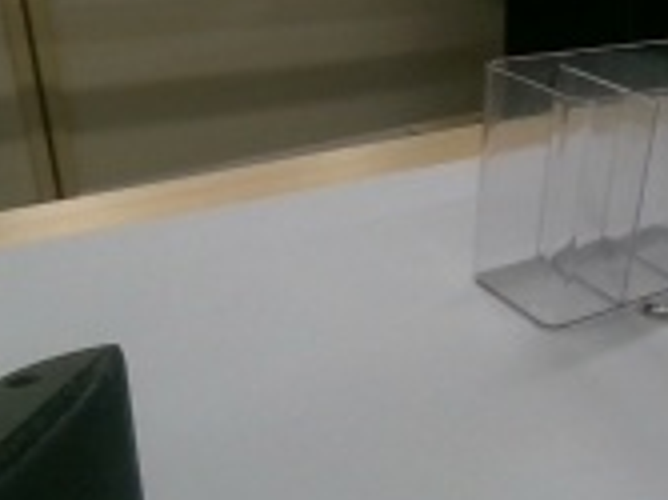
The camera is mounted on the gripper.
> Looking at this photo, what's the depth of the surface at (582, 74)? [meters] Answer in a sentence.
From where the picture was taken, the surface at (582, 74) is about 0.363m away.
> I'd like to know the distance between the surface at (582, 74) and the surface at (658, 350). [meters] Answer in a sentence.
Measured point to point, the surface at (582, 74) and the surface at (658, 350) are 0.121m apart.
> Estimate the distance from the camera to the surface at (530, 326). [meters] Answer in a sentence.
The surface at (530, 326) has a depth from the camera of 0.361m.
> How far is the surface at (6, 438) located from the surface at (18, 134)? [meters] Answer in a sentence.
Measured point to point, the surface at (6, 438) and the surface at (18, 134) are 1.527m apart.
> From where the camera stands, is the surface at (578, 18) or the surface at (658, 350) closer? Answer in a sentence.
Out of the surface at (578, 18) and the surface at (658, 350), closest to the camera is the surface at (658, 350).
> Of the surface at (6, 438) and the surface at (286, 294), which lies nearer to the camera? Answer in a sentence.
Comparing the surface at (6, 438) with the surface at (286, 294), the nearer to the camera is the surface at (6, 438).
> How far is the surface at (18, 134) from where the picture was taken? [meters] Answer in a sentence.
From where the picture was taken, the surface at (18, 134) is about 1.507m away.
